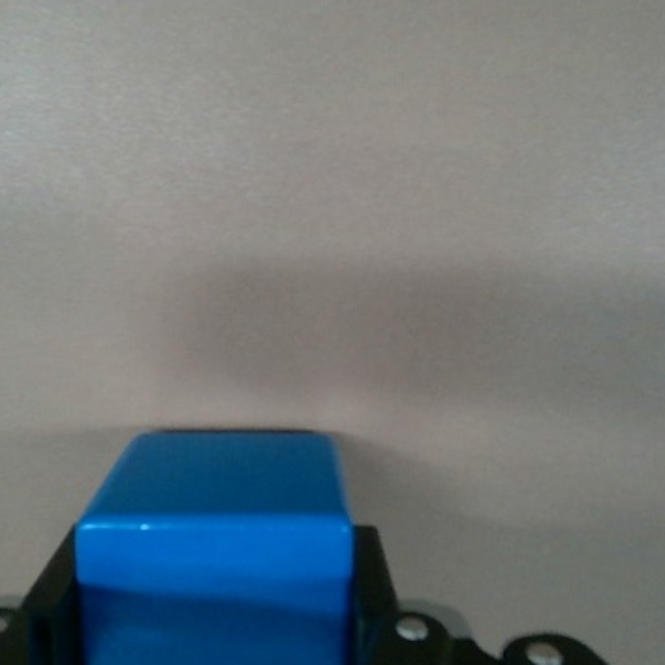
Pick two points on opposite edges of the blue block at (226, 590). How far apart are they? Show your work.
Physical size ≈ 4.8 cm
Opposite edges: (81, 590), (350, 590)
Size in pixels = 350 − 81 = 269 px
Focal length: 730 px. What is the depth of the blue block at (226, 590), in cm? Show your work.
Depth = focal length × physical size ÷ size in pixels = 730 × 4.8 ÷ 269 = 13.0 cm
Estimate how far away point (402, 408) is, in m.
0.17
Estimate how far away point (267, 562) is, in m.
0.13
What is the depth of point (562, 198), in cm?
16.8
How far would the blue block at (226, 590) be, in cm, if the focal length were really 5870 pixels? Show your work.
Depth = focal length × physical size ÷ size in pixels = 5870 × 4.8 ÷ 269 = 104.7 cm
